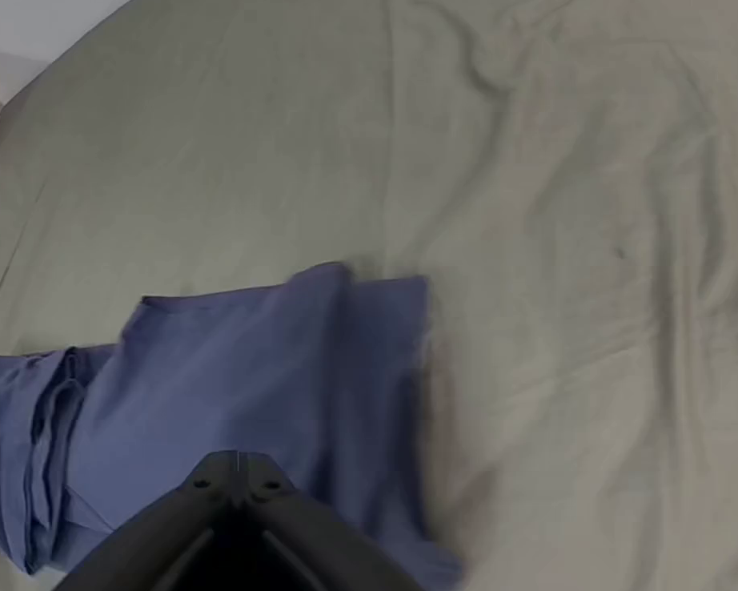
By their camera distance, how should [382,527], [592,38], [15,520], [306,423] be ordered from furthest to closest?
[592,38] > [15,520] > [306,423] > [382,527]

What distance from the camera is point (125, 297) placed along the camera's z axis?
32.6 centimetres

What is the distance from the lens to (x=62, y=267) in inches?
15.01

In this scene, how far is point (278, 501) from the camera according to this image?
8.3 centimetres

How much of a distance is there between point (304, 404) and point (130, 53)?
2.313 ft

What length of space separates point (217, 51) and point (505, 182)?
0.401m

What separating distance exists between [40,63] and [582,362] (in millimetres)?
1382

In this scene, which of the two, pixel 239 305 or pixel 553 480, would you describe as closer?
pixel 553 480

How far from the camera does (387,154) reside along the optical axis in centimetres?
30.0

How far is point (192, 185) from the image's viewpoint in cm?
36.2

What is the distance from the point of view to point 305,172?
1.045 ft

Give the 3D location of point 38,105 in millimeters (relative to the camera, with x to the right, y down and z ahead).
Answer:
(-688, -417, 734)

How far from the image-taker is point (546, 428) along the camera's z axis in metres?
0.197

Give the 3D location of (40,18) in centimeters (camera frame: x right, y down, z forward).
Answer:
(-79.4, -72.9, 80.0)

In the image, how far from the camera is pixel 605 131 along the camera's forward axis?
0.825 ft

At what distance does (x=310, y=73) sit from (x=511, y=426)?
328mm

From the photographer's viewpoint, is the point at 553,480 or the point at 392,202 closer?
the point at 553,480

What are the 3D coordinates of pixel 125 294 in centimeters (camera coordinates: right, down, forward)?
(-19.3, 0.1, 32.7)

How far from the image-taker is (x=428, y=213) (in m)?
0.269

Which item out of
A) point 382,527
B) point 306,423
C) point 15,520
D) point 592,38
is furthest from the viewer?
point 592,38

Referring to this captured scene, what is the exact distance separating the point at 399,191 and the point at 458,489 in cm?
17.4

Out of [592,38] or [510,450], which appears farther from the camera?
[592,38]

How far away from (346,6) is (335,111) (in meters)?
0.173
